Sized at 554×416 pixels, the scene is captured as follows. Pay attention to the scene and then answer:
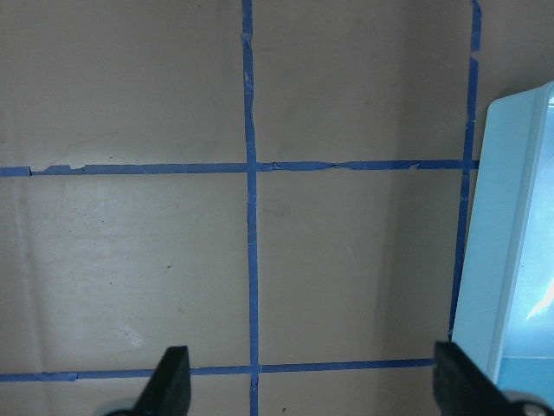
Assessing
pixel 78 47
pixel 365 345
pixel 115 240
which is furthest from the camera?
pixel 365 345

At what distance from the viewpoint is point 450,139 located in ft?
1.439

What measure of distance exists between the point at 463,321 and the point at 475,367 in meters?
0.370

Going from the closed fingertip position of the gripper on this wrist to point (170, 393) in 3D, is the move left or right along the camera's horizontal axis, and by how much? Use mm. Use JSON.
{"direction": "left", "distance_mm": 45}

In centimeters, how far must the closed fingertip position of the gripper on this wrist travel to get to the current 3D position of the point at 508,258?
29.3

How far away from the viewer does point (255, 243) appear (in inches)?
17.66

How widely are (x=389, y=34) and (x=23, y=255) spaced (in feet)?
1.502

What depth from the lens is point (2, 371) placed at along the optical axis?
1.513 feet

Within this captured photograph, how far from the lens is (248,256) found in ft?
1.479

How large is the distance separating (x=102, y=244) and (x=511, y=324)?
48.9 cm

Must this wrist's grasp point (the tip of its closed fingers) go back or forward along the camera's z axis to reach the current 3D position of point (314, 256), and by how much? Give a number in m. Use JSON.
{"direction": "forward", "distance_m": 0.296}

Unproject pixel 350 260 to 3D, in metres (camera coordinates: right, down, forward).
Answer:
(0.078, 0.063, 0.459)

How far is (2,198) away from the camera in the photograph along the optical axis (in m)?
0.423

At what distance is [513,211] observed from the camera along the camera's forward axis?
37.1cm

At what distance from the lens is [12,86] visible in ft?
1.320

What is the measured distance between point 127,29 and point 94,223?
0.670 feet

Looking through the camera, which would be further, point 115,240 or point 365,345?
point 365,345

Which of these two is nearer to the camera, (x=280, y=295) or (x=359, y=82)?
(x=359, y=82)

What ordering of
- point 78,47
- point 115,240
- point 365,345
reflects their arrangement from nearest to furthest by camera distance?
point 78,47 < point 115,240 < point 365,345

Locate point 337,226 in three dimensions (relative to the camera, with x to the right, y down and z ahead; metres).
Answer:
(0.062, 0.024, 0.450)

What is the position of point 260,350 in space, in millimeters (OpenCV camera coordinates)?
(-25, 172, 474)

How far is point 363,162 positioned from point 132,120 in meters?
0.249

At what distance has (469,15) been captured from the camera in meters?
0.414

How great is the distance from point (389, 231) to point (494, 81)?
0.197 metres

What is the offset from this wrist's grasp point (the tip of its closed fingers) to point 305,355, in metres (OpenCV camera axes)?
(0.017, 0.119, 0.319)

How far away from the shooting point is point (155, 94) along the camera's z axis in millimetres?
411

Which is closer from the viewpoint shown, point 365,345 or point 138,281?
point 138,281
